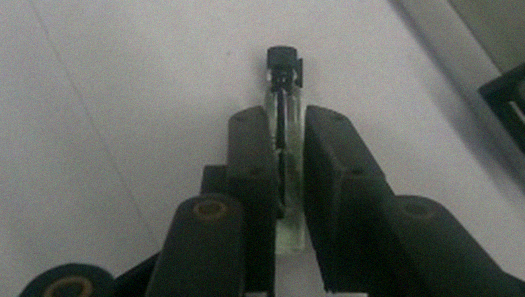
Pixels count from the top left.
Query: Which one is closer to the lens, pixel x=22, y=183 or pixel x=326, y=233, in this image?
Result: pixel x=326, y=233
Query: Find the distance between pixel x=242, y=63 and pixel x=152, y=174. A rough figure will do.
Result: 4 cm
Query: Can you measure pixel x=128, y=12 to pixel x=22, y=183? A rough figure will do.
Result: 6 cm
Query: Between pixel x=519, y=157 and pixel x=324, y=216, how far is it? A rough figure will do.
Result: 7 cm
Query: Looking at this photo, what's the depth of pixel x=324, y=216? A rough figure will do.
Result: 8 cm
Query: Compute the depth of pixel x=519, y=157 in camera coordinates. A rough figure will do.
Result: 12 cm
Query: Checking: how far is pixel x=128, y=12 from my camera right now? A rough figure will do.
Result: 12 cm
